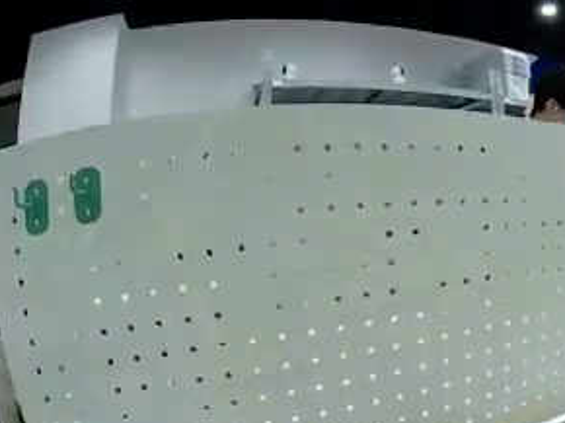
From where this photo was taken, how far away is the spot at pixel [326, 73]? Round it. approximately 293 cm
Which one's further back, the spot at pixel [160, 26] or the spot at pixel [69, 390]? the spot at pixel [160, 26]
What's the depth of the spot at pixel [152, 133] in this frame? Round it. approximately 33 cm
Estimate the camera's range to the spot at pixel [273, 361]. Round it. approximately 33 cm
